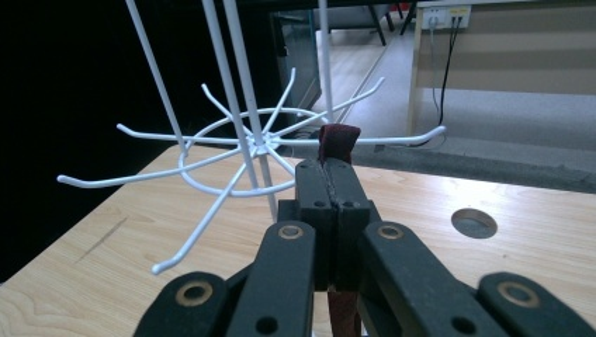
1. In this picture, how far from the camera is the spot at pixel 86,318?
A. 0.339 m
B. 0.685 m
A. 0.339 m
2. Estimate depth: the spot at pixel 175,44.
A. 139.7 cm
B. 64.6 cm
A. 139.7 cm
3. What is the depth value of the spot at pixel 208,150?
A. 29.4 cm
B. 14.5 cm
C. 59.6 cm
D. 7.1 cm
C. 59.6 cm
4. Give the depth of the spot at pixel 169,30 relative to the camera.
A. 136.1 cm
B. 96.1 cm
A. 136.1 cm
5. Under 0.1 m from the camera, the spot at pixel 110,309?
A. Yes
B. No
B. No
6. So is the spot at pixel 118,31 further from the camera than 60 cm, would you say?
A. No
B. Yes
B. Yes
